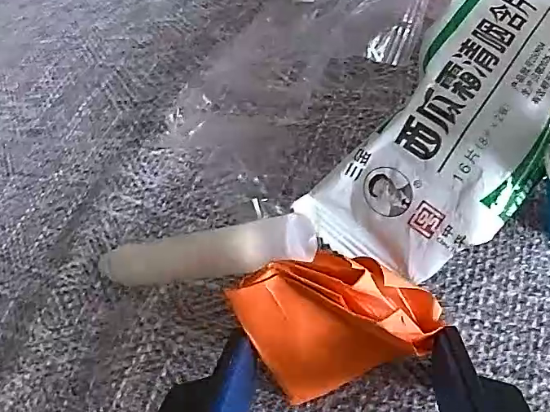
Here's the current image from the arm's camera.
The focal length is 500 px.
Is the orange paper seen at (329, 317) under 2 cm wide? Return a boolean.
false
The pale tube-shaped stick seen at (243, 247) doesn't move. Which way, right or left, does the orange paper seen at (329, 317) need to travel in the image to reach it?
left
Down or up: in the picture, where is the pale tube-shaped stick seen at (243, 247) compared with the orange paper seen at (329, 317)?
up
